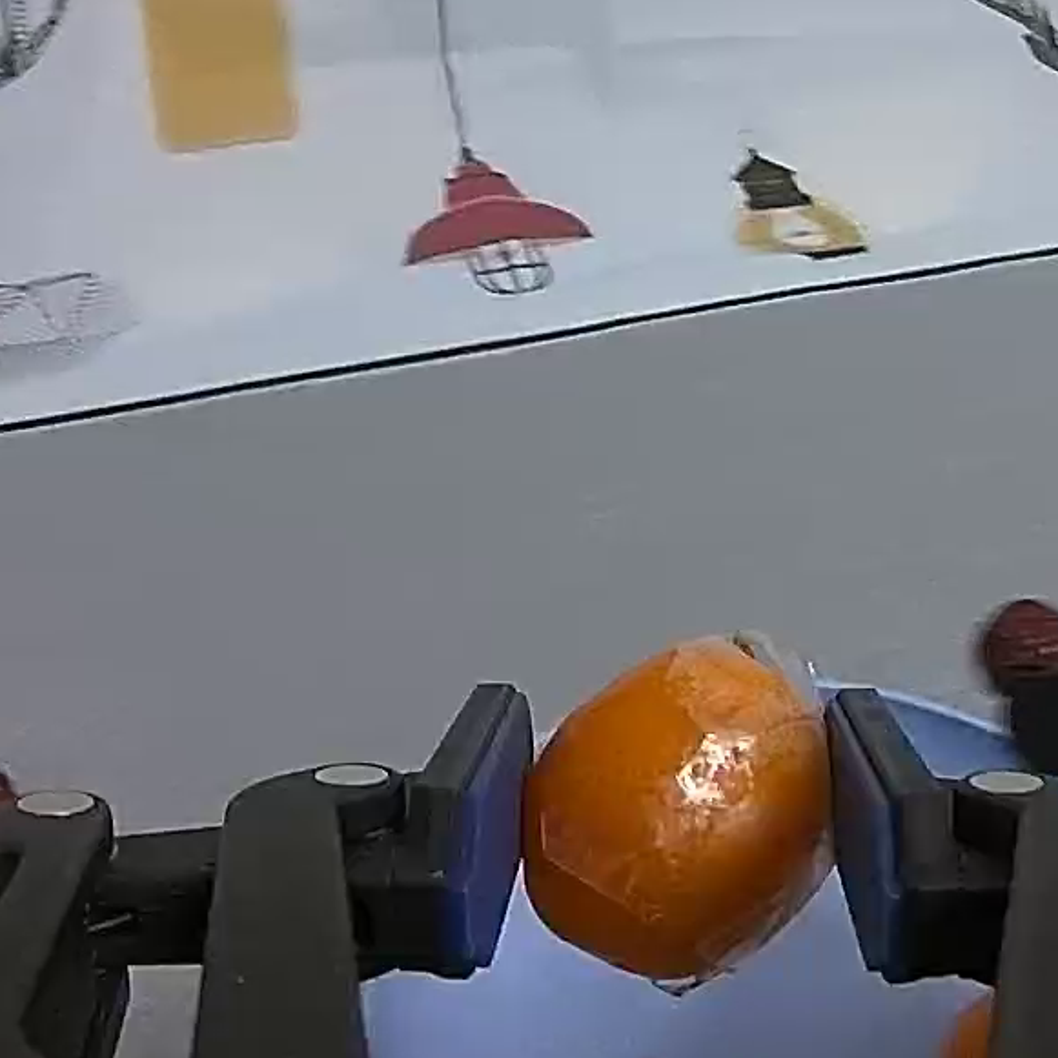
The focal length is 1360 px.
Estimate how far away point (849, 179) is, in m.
0.642
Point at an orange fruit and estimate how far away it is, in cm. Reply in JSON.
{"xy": [680, 796], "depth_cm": 13.2}
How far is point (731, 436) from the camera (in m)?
0.483
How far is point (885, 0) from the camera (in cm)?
67.6
